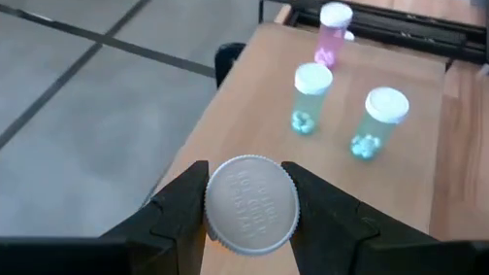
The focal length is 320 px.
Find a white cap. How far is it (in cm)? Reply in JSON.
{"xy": [386, 100], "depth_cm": 21.2}
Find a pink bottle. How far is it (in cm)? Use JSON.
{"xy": [337, 12], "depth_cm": 27.3}
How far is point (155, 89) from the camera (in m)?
1.63
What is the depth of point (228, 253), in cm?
22.1
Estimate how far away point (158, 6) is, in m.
2.07
